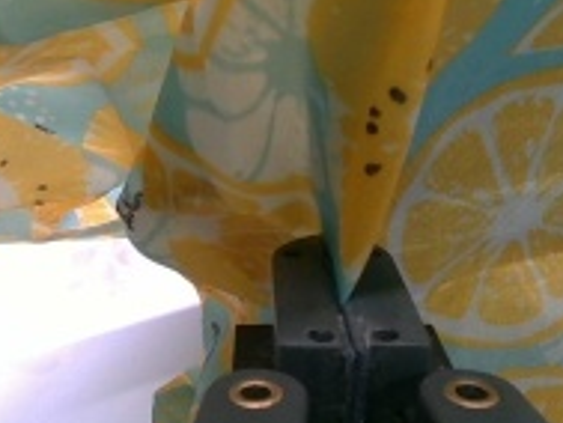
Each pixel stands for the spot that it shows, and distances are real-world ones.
(1) What is the distance between point (296,332) and point (326,195), measured point to point? Roughly is fine. Tell me briefly.
Solution: The distance is about 0.02 meters.
(2) point (296,332) further from lens than point (28,299)
Solution: no
(3) I want to know how far point (326,195) is from the camera. Roughly is fine. Tell me briefly.
Solution: It's 0.09 meters away.
(4) How far is point (28,299) from point (376,75)? Roughly is fine. Tell me briefly.
Solution: My estimate is 0.28 meters.
(5) Looking at this photo, is point (335,201) or point (492,221) farther from where the picture was taken? Tell me briefly.
Solution: Point (492,221) is the farther one.
(6) Checking: how far is point (501,198) from my camera right now? Roughly is fine. Tell me briefly.
Solution: The depth is 0.14 meters.
(7) What depth does the camera see point (376,75) at? Roughly is fine. Tell me briefly.
Solution: It's roughly 0.08 meters from the lens.
(8) need distance point (501,198) to point (335,201)
Roughly is fine. Tell me briefly.
Solution: About 0.06 meters, straight-line.
